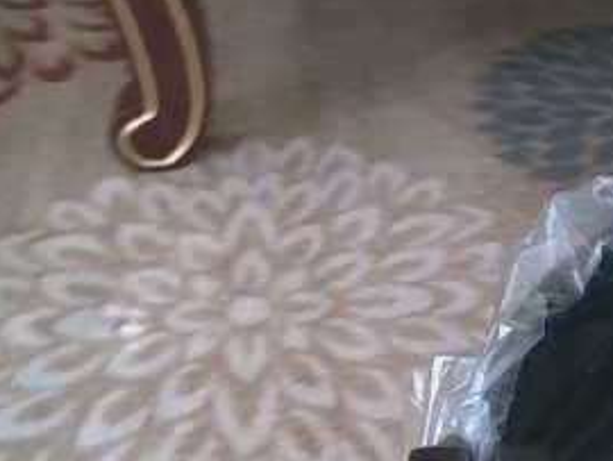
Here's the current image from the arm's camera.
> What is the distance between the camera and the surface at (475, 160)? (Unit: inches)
Roughly 32.9 in
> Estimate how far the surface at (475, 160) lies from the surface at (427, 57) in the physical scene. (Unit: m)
Roughly 0.189 m
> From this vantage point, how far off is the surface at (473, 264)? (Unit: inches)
Roughly 28.8 in
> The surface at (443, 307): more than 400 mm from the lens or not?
Yes
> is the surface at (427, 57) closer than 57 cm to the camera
No
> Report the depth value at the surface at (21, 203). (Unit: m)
Roughly 0.813 m
